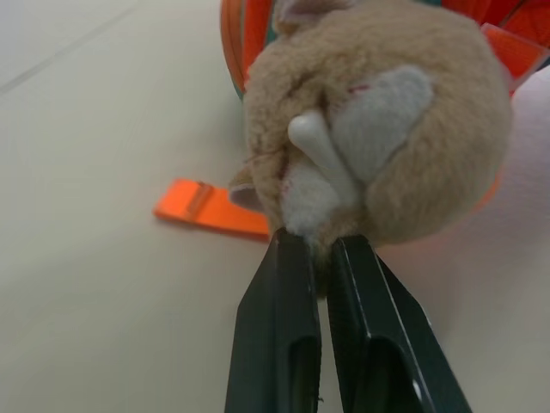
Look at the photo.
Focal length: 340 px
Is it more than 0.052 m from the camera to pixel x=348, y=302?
yep

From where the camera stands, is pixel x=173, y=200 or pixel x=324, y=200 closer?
pixel x=324, y=200

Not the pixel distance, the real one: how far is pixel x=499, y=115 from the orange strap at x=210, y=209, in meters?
0.118

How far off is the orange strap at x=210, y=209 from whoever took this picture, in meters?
0.158

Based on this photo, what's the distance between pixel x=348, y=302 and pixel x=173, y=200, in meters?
0.116

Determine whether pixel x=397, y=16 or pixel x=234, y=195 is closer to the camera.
pixel x=397, y=16

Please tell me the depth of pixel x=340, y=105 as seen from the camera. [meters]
0.077

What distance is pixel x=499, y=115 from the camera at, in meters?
0.076

